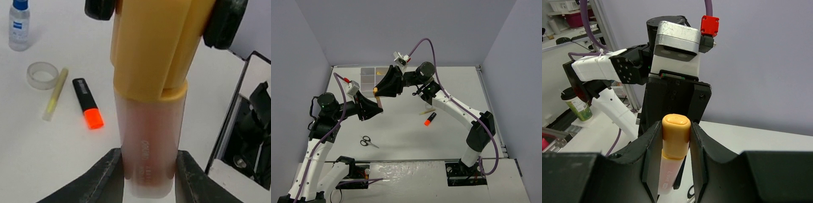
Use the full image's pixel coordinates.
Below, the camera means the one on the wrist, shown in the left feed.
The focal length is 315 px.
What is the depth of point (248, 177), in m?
0.616
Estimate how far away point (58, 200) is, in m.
0.086
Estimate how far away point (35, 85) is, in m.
0.538
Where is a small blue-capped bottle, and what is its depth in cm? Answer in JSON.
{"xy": [19, 17], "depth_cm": 51.1}
